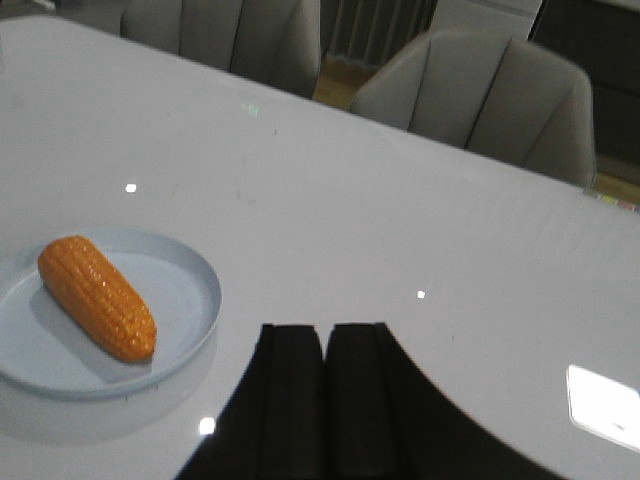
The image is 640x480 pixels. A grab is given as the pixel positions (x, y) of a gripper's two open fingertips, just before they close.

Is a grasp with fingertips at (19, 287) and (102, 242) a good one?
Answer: No

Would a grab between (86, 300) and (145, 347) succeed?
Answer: No

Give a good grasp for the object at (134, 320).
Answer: [[42, 326], [135, 277]]

